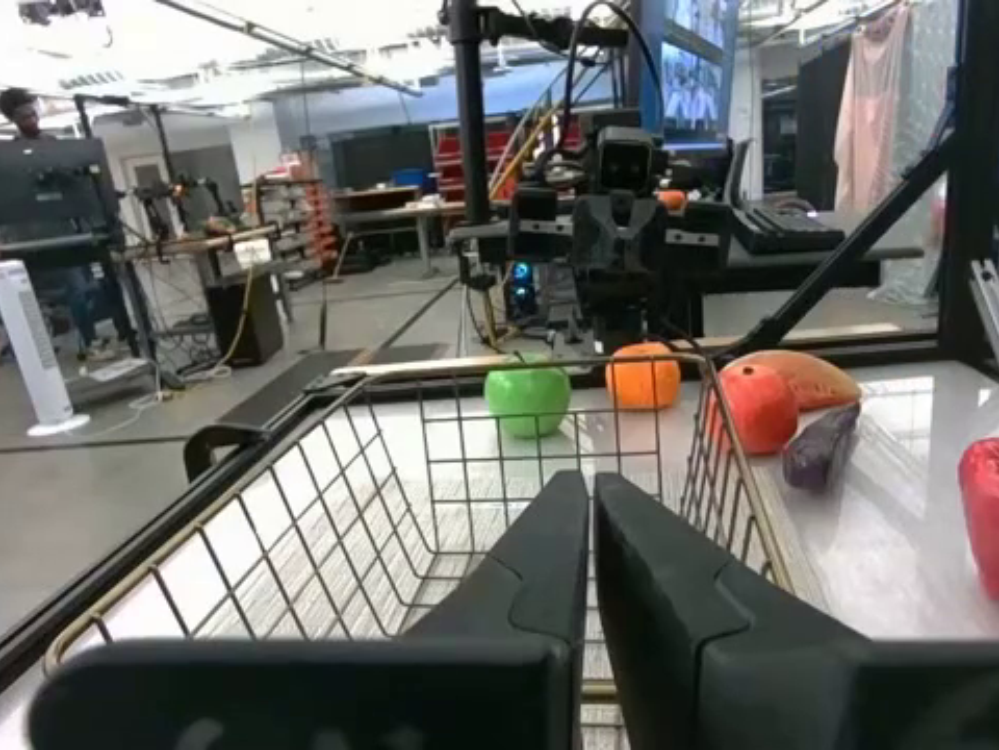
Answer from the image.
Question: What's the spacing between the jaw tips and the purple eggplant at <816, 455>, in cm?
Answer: Distance is 41.1 centimeters.

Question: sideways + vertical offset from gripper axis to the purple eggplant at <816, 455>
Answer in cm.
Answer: You'd move 19.1 centimeters right and 15.4 centimeters down.

